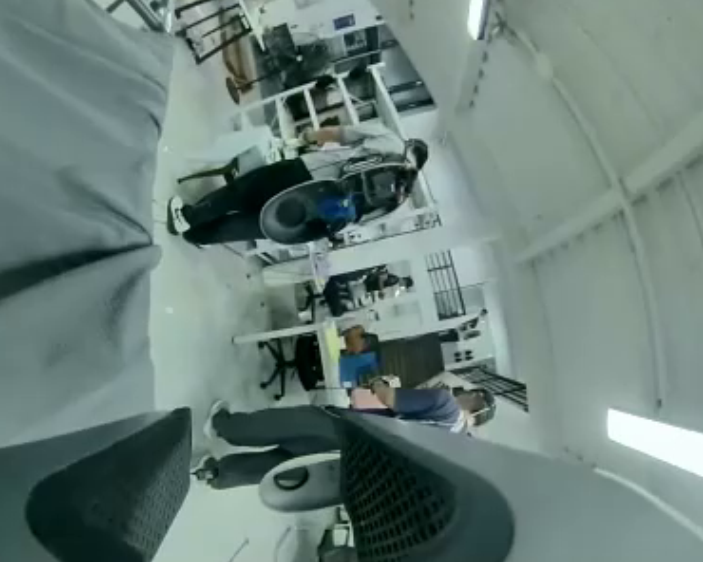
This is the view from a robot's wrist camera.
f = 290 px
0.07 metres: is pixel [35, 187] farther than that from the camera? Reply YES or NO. YES
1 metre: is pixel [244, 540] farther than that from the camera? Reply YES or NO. YES
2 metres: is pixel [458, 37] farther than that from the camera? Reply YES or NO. YES
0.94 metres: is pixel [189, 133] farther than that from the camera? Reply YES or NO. YES
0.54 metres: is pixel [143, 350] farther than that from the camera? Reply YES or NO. NO
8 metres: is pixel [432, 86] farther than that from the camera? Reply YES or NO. NO
